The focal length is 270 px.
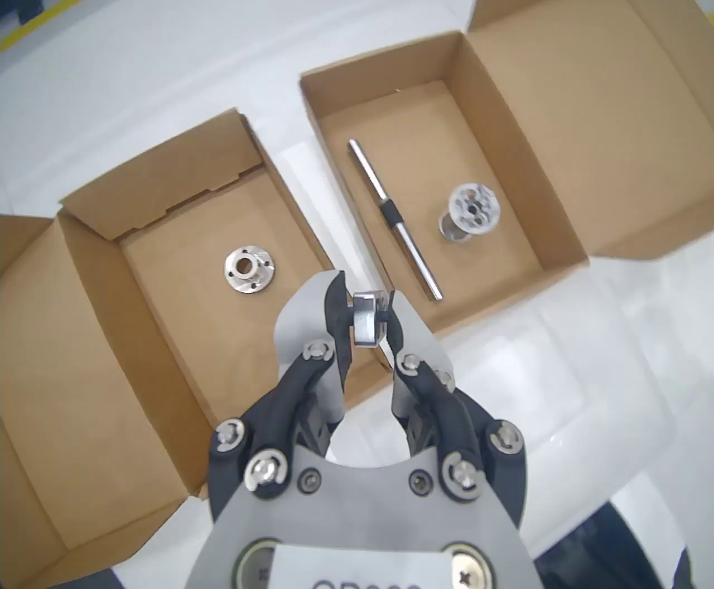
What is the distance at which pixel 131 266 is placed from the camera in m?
0.30

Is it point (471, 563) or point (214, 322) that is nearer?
point (471, 563)

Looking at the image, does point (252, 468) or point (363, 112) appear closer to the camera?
point (252, 468)

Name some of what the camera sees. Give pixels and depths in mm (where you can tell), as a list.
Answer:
- white desk (140, 72): 344 mm
- small round silver metal disc (364, 328): 123 mm
- black band (394, 219)
- silver flanged hub (470, 213): 279 mm

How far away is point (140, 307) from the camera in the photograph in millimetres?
287

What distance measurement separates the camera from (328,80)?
0.29m

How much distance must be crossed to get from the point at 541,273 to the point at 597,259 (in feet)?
0.35

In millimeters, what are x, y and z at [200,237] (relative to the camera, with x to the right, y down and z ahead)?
(-178, -71, 309)

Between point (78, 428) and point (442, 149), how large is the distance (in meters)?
0.51

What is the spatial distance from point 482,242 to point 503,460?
0.32m

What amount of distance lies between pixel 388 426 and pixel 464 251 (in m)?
0.23

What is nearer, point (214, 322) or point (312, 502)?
point (312, 502)

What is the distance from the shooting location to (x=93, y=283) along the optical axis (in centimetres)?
24.8

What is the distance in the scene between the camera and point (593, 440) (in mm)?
319

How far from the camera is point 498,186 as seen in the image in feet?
1.13

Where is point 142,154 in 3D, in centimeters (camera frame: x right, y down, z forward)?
(-20.1, -13.8, 24.4)

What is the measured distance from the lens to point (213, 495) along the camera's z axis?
64 mm

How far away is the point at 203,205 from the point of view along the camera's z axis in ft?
1.03
